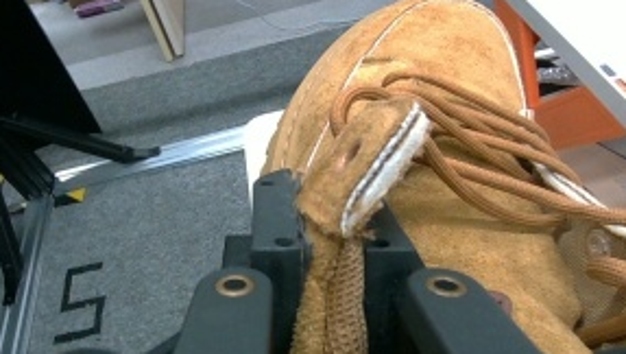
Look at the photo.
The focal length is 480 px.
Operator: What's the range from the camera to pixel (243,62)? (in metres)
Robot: 1.68
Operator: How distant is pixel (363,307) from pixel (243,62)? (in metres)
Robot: 1.68
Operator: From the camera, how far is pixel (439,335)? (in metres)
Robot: 0.06
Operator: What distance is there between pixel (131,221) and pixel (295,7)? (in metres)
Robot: 1.09
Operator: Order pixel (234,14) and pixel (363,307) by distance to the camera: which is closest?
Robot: pixel (363,307)
